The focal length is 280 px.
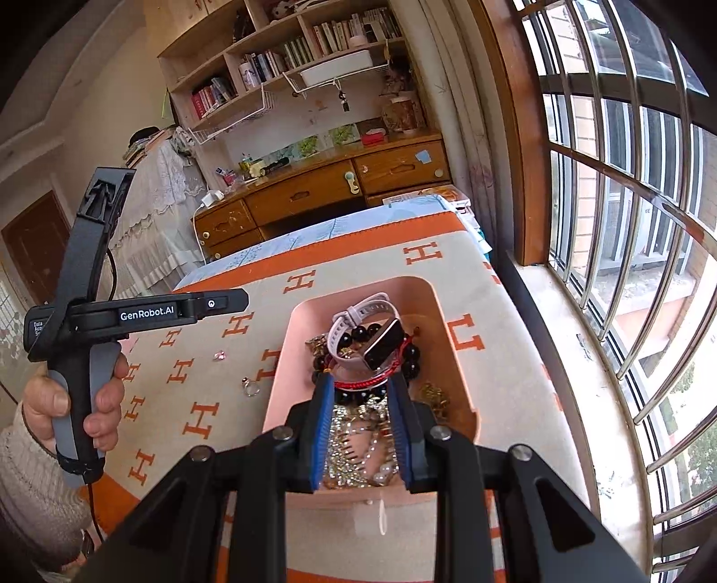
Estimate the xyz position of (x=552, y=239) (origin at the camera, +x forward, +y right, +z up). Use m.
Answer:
(0.678, 0.601, 0.217)

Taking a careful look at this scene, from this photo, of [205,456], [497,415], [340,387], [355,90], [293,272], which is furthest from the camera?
[355,90]

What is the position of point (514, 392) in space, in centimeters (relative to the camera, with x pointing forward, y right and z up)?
(16.9, 11.2, -6.0)

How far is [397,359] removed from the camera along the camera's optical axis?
0.675 ft

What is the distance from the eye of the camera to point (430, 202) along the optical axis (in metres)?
0.470

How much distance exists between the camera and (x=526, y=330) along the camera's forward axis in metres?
0.205

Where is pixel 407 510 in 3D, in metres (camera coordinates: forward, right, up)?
(0.134, 0.029, -0.123)

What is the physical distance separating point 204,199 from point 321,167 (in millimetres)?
649

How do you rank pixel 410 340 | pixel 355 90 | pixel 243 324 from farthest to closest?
pixel 355 90, pixel 243 324, pixel 410 340

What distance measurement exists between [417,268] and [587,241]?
0.621 m

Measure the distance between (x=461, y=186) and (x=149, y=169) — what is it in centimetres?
157.2

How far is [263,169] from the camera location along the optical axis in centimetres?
127.2

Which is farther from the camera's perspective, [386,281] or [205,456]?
[386,281]

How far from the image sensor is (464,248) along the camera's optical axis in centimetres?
32.2

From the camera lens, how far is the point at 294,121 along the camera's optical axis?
123.2 cm

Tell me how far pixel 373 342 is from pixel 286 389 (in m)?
0.075

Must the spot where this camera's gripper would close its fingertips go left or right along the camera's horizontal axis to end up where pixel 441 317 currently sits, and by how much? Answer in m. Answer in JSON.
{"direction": "right", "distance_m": 0.057}

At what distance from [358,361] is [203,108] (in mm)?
1673

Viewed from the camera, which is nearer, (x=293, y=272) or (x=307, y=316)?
(x=307, y=316)

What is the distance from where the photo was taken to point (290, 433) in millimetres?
78

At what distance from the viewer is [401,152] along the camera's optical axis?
2.792 feet

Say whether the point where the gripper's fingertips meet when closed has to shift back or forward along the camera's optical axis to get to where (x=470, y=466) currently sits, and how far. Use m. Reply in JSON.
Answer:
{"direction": "back", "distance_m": 0.071}

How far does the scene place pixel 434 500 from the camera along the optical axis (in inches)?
5.23

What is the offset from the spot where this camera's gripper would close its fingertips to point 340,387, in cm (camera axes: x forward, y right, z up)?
(6.8, -1.5, -2.1)

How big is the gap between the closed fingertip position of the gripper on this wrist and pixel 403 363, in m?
0.083

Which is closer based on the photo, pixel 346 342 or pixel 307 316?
pixel 346 342

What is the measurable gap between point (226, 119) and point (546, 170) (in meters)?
1.591
